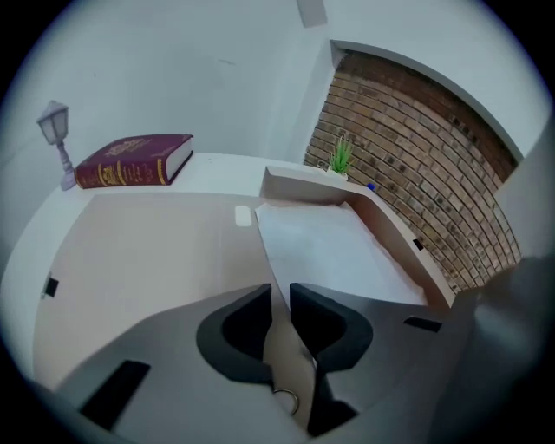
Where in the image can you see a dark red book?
(134, 160)

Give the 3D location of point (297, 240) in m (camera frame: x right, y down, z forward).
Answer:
(0.023, 0.023, 0.157)

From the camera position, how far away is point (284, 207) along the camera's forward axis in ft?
0.644

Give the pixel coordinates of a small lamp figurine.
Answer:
[56, 131]

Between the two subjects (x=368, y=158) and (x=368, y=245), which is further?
(x=368, y=158)

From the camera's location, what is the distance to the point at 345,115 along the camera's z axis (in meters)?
0.577

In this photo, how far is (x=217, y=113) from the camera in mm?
424

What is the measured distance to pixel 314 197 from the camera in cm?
20.8

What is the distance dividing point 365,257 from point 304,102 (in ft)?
2.566

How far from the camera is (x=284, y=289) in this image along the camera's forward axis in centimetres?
11.1

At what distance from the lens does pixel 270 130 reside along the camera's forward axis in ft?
2.222

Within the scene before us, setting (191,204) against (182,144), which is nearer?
(191,204)

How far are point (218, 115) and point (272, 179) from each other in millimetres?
532

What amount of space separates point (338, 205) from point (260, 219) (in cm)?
16.0

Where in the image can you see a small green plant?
(340, 157)

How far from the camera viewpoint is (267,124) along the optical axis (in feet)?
2.088

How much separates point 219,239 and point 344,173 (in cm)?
31.3

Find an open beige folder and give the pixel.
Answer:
(148, 252)

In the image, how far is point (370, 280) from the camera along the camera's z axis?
0.138 meters

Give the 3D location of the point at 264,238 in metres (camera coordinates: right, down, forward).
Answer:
(-0.015, 0.019, 0.147)
